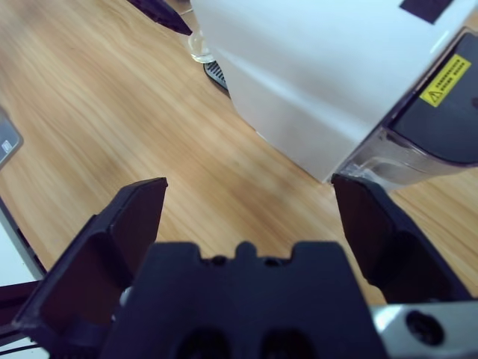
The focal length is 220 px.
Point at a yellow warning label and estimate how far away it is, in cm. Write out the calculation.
Pixel: (457, 66)
Edge pixels: (438, 74), (453, 86)
Apparent span = √((453 − 438)² + (86 − 74)²) = 19 px
Actual span ≈ 1.3 cm
Depth = focal length × actual span ÷ apparent span = 220 × 1.3 ÷ 19 = 15.1 cm
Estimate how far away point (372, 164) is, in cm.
19.5
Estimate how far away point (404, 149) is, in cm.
15.0
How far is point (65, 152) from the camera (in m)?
0.381
